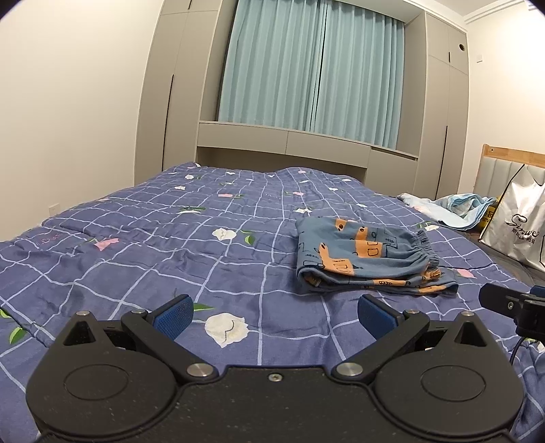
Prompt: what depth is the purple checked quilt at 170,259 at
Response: Looks like 12.4 inches.

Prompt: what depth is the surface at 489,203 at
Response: Looks like 34.9 inches.

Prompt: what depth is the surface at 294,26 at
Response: Looks like 74.0 inches.

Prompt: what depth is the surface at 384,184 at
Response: Looks like 77.8 inches.

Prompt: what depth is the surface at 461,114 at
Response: Looks like 68.8 inches.

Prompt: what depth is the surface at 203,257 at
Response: Looks like 13.2 inches.

